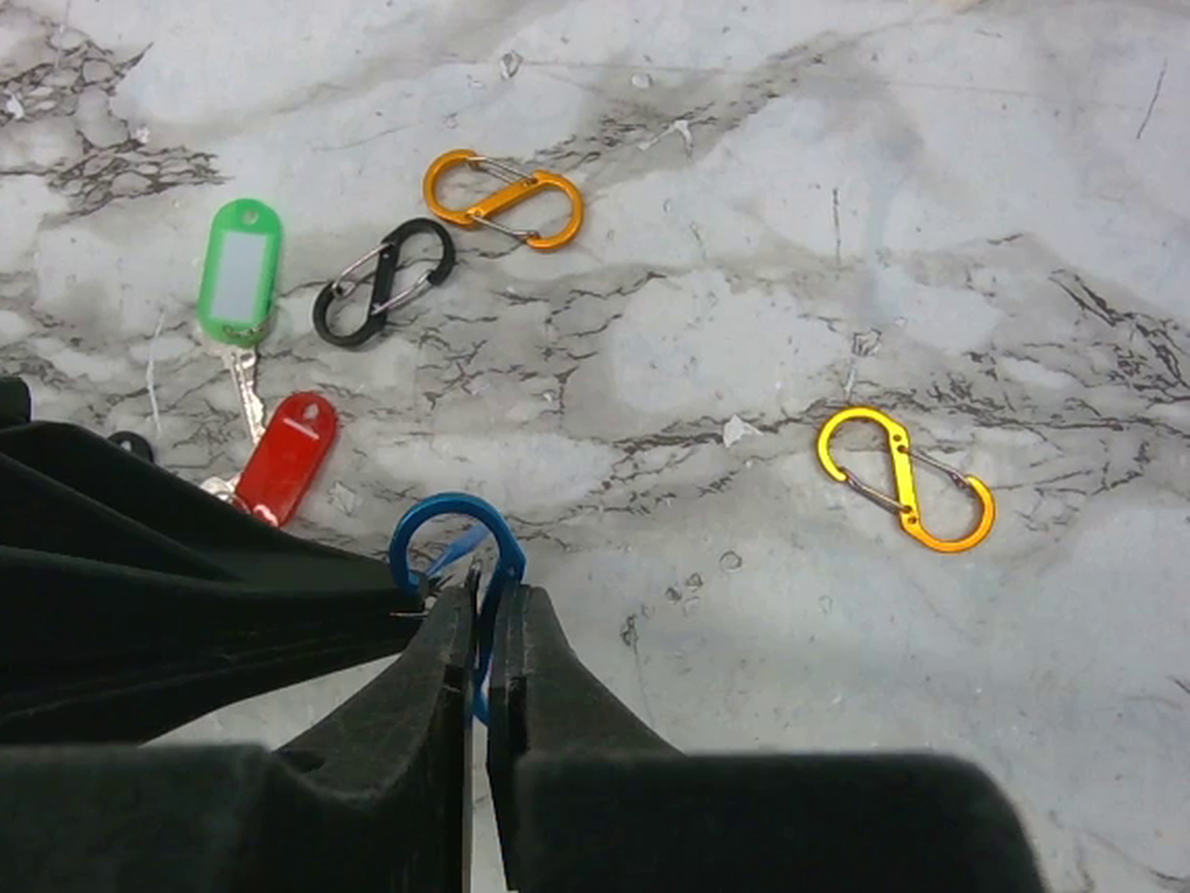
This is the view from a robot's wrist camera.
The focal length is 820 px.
If you numbered the blue clip seen at (511, 568) and the green tag seen at (239, 264) from left to right, which would get number 1: the green tag seen at (239, 264) or the blue clip seen at (511, 568)?
A) the blue clip
B) the green tag
-> B
From the camera's view, to catch the blue clip seen at (511, 568) before it topples sideways into the green tag seen at (239, 264), put the support on its left or right side?
A) right
B) left
-> B
Scanning the image right to left, which of the yellow clip seen at (902, 506) or the black clip seen at (390, 249) would the arm reach last?
A) the yellow clip
B) the black clip
-> B
Should the operator aim the camera further right or left to push the red tag seen at (293, 446) out of the frame sooner?
A) right
B) left
-> A
Would the camera flash's light be weaker by the time it reached the yellow clip seen at (902, 506) than at the blue clip seen at (511, 568)?
A) no
B) yes
-> B
Suppose the gripper picks items starting from the bottom of the frame and working up. Which of the green tag seen at (239, 264) or the yellow clip seen at (902, 506) does it pick first?
A) the yellow clip
B) the green tag
-> A
